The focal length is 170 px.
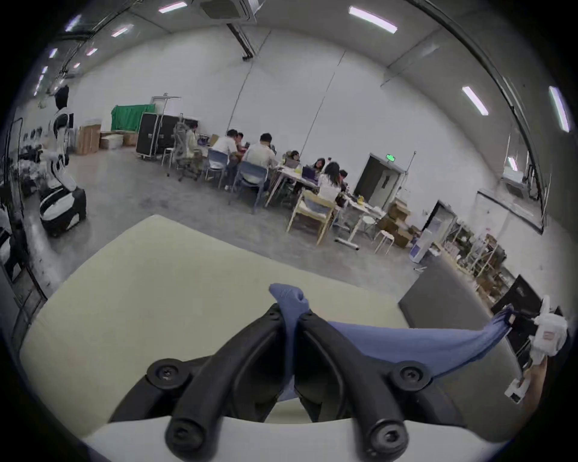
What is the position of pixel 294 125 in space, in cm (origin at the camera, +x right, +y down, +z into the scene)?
(17.5, -333.8, 468.4)

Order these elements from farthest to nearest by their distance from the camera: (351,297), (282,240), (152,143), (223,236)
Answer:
(152,143) > (282,240) > (223,236) > (351,297)

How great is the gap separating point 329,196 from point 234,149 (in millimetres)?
1853

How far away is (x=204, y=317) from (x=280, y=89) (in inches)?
236.39

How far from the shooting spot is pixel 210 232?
1954mm

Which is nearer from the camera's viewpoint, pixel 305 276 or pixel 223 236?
pixel 305 276

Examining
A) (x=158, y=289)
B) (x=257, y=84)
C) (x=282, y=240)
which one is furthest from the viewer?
(x=257, y=84)

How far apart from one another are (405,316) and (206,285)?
1340mm

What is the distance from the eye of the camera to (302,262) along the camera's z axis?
83.18 inches

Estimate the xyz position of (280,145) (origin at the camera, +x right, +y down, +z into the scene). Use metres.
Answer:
(-0.271, -2.745, 4.999)

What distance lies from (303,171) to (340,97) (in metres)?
3.52

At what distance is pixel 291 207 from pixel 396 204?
3791 mm

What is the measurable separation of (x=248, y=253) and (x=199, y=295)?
46.0cm

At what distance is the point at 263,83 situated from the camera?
4.07 meters

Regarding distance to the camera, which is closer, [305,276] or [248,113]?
[305,276]

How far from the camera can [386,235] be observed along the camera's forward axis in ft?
10.35

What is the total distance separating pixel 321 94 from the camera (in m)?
4.16

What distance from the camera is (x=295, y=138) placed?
487.8 cm

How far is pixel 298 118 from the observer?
457.9 centimetres

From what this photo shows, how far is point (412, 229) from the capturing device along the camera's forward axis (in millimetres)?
4655

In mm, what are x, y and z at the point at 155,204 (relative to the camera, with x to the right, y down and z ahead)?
(-1941, -407, 1985)

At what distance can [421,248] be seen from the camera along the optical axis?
364.2 centimetres
